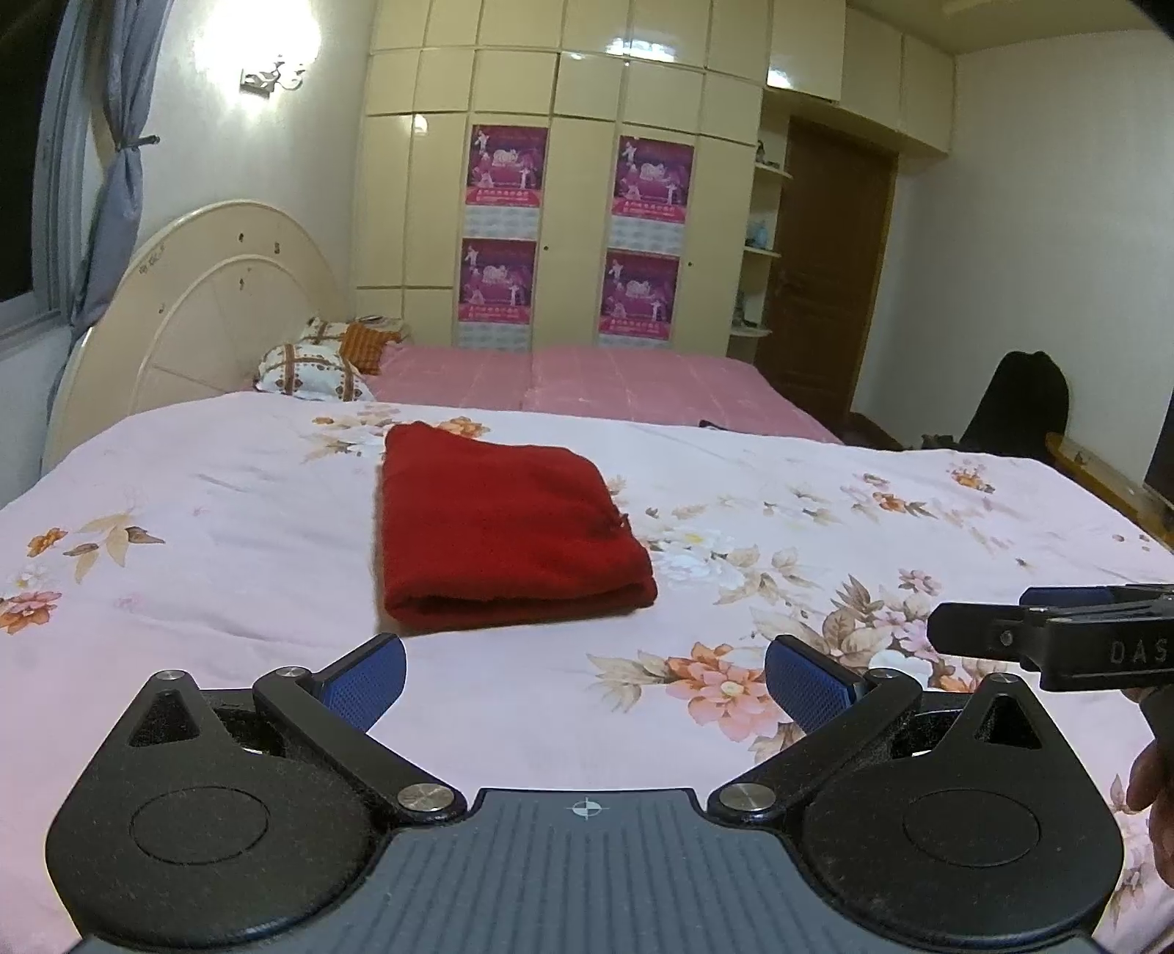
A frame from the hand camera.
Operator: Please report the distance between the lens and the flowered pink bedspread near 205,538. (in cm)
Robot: Looks like 43 cm.
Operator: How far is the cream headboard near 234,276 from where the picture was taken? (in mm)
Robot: It's about 1376 mm away.
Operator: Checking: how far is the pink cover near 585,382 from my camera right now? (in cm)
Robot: The pink cover near 585,382 sits about 177 cm away.
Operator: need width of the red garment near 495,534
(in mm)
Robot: Just about 209 mm.
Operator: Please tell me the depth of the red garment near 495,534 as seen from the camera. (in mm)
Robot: It's roughly 430 mm from the lens.
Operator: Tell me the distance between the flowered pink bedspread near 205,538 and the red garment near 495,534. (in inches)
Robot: Around 12 in.
